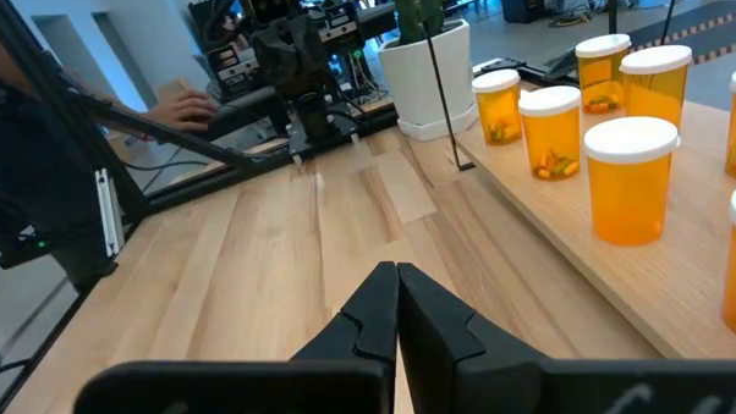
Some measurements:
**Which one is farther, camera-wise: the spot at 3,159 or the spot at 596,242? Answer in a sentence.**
The spot at 3,159 sits farther back.

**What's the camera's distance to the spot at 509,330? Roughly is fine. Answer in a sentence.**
It's about 11 inches away.

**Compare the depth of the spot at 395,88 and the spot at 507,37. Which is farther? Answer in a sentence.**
The spot at 507,37, it's more distant.

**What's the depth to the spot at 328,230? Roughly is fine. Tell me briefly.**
Maybe 19 inches.

